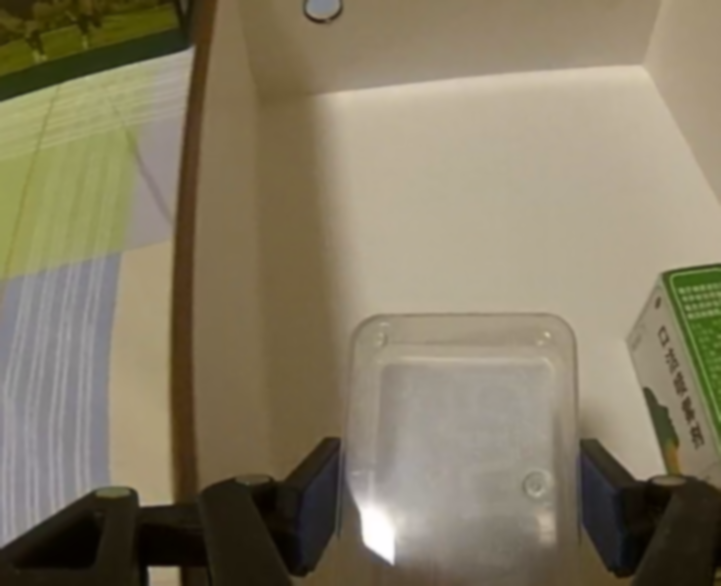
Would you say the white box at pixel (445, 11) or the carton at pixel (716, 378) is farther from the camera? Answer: white box
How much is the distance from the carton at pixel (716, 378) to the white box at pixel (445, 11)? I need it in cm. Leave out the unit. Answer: 23.4
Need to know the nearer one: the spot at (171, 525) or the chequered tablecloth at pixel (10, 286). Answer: spot at (171, 525)
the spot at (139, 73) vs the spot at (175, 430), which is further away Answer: spot at (139, 73)
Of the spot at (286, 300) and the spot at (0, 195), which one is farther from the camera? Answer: spot at (0, 195)
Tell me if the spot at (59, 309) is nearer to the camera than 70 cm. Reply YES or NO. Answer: YES
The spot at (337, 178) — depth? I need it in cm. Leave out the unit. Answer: 32.8
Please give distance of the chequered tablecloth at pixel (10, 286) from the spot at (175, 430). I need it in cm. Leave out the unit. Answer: 22.9
